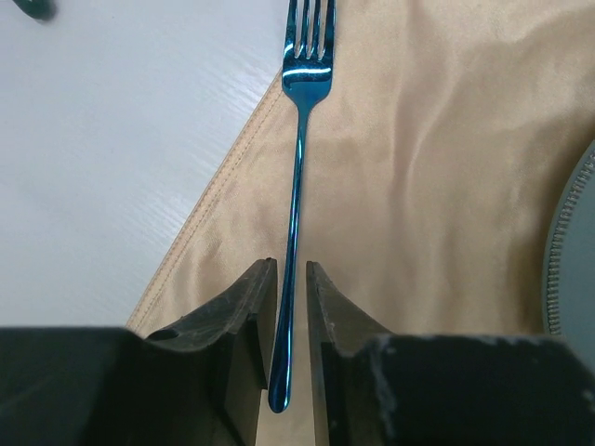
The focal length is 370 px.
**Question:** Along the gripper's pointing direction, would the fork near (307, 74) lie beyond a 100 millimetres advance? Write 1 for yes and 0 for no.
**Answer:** 0

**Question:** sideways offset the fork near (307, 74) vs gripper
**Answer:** Looks like 6 millimetres right.

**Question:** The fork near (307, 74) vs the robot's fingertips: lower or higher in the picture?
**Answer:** In the picture, the fork near (307, 74) appears higher than the robot's fingertips.

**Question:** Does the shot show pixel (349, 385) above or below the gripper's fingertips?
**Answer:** Pixel (349, 385) appears below the gripper's fingertips in the shot.

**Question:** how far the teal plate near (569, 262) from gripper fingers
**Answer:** 122 millimetres, roughly.

